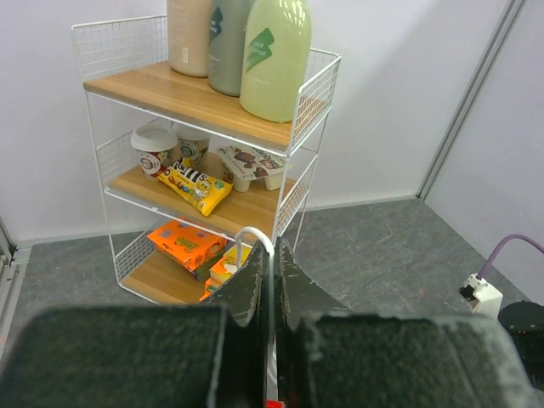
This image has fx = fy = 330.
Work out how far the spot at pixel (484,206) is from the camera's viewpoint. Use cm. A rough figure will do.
about 95 centimeters

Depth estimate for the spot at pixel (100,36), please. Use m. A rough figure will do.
about 0.45 meters

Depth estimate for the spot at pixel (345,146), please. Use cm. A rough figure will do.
about 92 centimeters

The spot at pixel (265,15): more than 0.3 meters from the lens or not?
yes

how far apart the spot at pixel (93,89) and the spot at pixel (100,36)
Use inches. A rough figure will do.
about 3 inches

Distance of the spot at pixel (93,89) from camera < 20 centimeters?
no

